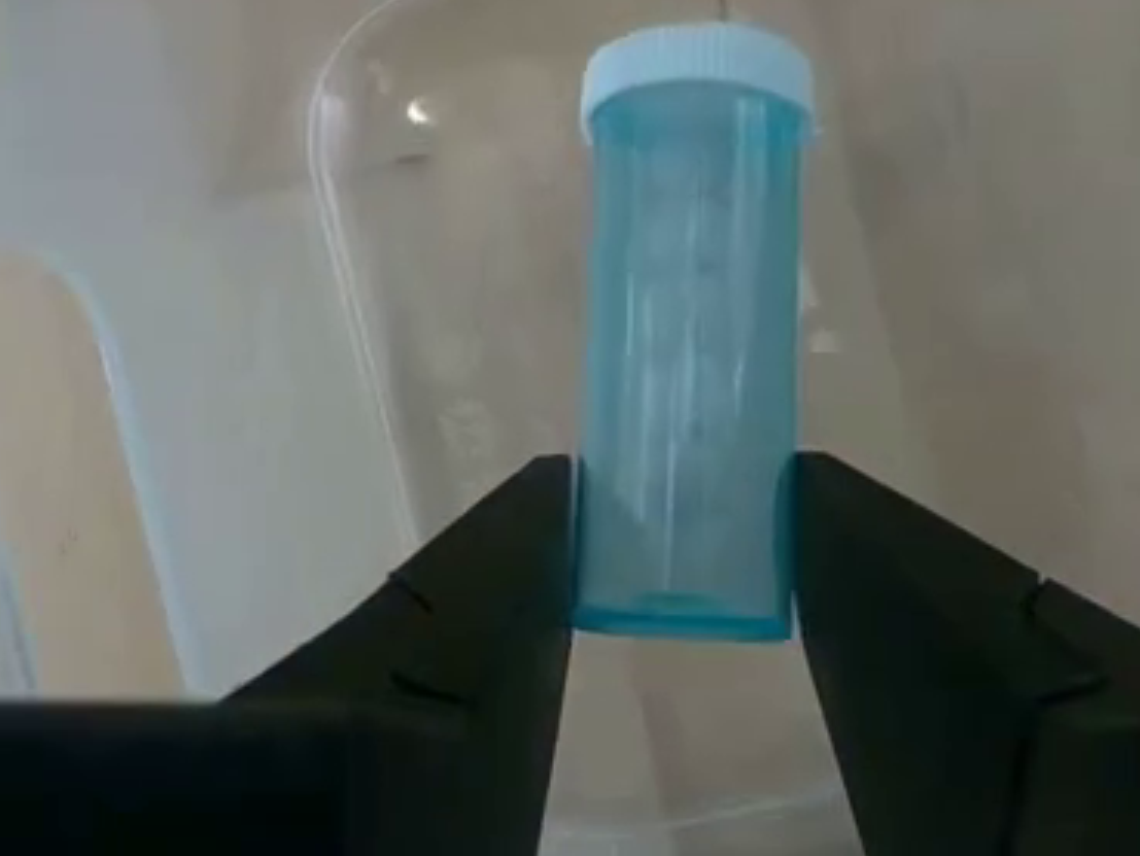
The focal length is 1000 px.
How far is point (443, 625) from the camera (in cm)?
6.7
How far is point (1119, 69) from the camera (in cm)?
13.6
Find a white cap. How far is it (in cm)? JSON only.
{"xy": [696, 72], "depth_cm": 10.7}
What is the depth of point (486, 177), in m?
0.137
